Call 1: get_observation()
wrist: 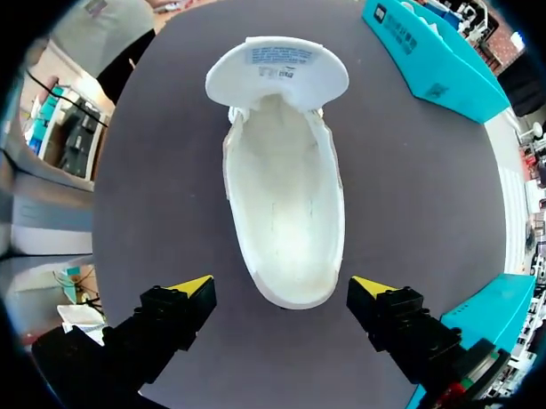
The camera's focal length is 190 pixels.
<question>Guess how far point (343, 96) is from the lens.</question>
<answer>It's roughly 242 millimetres from the lens.</answer>
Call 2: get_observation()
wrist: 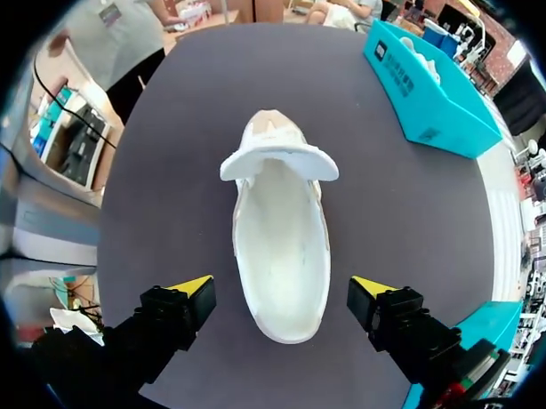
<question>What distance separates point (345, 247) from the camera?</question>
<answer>Point (345, 247) sits about 246 millimetres away.</answer>
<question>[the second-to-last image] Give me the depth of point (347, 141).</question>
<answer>230 millimetres from the camera.</answer>
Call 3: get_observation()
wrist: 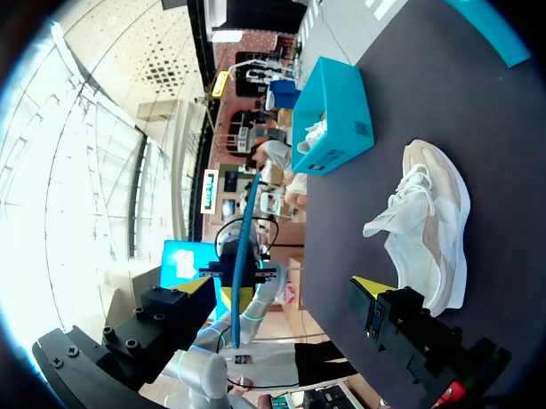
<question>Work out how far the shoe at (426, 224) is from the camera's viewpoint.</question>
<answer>I'd estimate 166 millimetres.</answer>
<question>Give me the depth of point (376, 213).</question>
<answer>The camera is 411 millimetres from point (376, 213).</answer>
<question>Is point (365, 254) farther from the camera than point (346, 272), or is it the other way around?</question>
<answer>Point (346, 272) is the farther one.</answer>
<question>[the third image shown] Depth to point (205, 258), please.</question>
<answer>1469 millimetres or so.</answer>
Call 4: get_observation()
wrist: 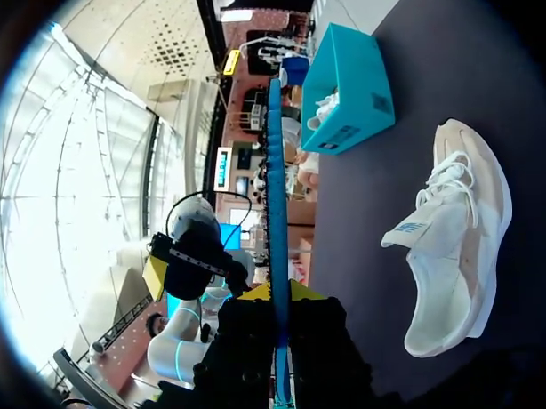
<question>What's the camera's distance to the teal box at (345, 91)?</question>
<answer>The depth is 300 millimetres.</answer>
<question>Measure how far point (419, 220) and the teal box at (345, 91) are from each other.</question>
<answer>Approximately 300 millimetres.</answer>
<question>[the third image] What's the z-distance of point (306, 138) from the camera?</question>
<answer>About 630 millimetres from the camera.</answer>
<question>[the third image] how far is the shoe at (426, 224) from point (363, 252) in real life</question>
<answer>Around 312 millimetres, point to point.</answer>
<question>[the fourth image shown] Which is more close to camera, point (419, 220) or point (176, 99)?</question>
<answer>The closer one is point (419, 220).</answer>
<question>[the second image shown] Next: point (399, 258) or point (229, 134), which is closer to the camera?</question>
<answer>Point (399, 258) sits closer.</answer>
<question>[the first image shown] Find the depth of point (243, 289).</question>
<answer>About 211 millimetres from the camera.</answer>
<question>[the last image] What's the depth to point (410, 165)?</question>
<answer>Roughly 280 millimetres from the viewpoint.</answer>
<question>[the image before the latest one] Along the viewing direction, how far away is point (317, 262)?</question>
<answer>Close to 772 millimetres.</answer>
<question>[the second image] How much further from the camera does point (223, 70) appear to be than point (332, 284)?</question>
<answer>Estimated 127 millimetres.</answer>
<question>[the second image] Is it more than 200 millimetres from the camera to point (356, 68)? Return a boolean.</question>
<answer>true</answer>
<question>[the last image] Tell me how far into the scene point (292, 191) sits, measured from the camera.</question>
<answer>It's about 3898 millimetres away.</answer>
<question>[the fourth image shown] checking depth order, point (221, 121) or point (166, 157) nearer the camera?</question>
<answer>That would be point (166, 157).</answer>
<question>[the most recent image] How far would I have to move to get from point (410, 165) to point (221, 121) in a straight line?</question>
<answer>Best guess: 7880 millimetres.</answer>
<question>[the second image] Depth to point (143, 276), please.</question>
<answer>About 240 millimetres from the camera.</answer>
